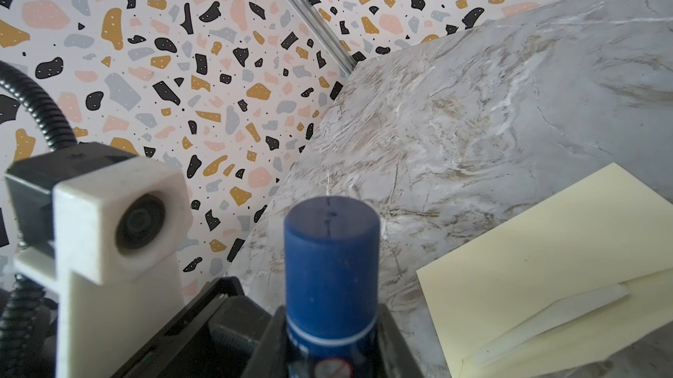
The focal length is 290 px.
<question>To make 'the white strip is ___ the camera than the cap @ (331, 247)' true, which would you put in the blank, closer to or farther from?</question>
<answer>Farther from.</answer>
<question>Setting something down next to the pale yellow envelope but not between the cap @ (331, 247) and the pale yellow envelope, which side of the pale yellow envelope should it go, right or left?</question>
<answer>Right.</answer>
<question>Suppose a cable pulls the pale yellow envelope and the cap @ (331, 247) toward the lens at the same speed. Does the pale yellow envelope arrive first?</question>
<answer>No.</answer>
<question>If someone wants the gripper to touch the pale yellow envelope, which way, left or right, should they move it in the camera's view?</question>
<answer>Right.</answer>
<question>Which direction, left or right, must x grow across the image so that the cap @ (331, 247) gets a larger x than the white strip?</question>
<answer>Left.</answer>
<question>If the gripper's lateral error is its position minus the white strip's, with leftward positive in the camera view, is that error positive or negative?</question>
<answer>Positive.</answer>
